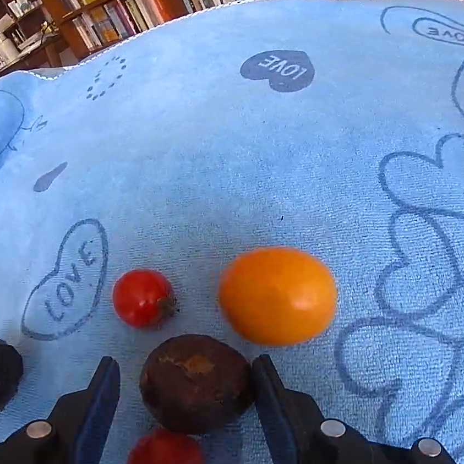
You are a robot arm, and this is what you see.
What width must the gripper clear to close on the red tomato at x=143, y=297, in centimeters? 2.8 cm
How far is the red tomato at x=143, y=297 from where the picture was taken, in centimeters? 14.2 cm
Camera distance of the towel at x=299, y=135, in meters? 0.181 m
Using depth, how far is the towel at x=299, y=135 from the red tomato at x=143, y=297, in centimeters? 13.2 cm
